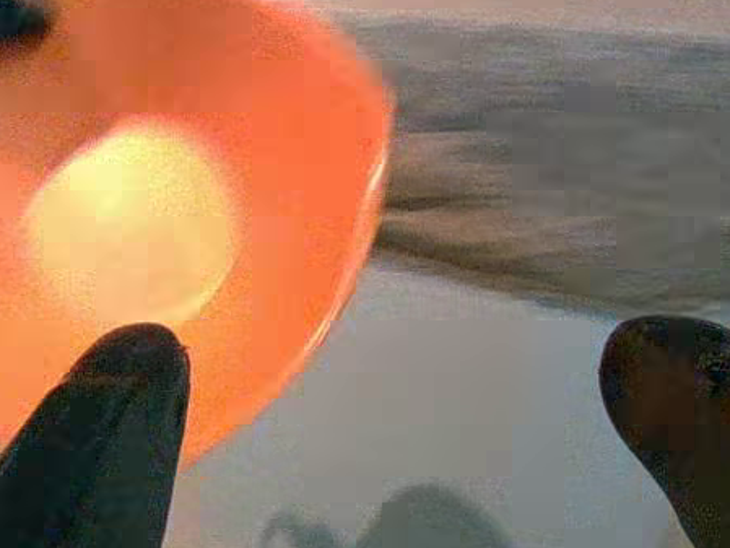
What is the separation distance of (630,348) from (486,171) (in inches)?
14.13

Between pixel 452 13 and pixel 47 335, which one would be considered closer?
pixel 47 335

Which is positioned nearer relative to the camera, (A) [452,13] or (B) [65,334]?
(B) [65,334]

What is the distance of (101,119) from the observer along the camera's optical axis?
0.882 feet

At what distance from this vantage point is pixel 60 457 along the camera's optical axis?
6.6 cm

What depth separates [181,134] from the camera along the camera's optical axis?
0.885 feet

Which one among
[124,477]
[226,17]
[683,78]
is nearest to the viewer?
[124,477]

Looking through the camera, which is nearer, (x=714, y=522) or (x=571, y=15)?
(x=714, y=522)

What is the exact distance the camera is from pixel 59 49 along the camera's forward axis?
0.26 m

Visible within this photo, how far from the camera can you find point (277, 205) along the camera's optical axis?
10.07 inches

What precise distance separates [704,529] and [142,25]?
24.8cm

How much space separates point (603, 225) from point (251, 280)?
0.877ft

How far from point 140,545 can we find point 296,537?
2.743 ft

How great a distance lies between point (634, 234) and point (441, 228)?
13.0cm

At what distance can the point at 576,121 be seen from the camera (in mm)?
402

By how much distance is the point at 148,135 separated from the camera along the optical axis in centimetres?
27.1

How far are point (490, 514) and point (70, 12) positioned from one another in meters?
0.56

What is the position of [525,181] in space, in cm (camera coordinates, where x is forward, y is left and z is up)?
(43.5, -10.4, 6.0)

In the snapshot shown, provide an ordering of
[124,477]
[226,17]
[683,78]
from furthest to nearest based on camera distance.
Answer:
[683,78] → [226,17] → [124,477]

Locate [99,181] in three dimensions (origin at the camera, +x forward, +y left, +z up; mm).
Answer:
(269, 108, 38)

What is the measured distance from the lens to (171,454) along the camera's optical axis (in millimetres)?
90

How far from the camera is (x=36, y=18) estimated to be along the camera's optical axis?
242 mm

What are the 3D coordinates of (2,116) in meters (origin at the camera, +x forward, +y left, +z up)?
(0.256, 0.140, 0.061)
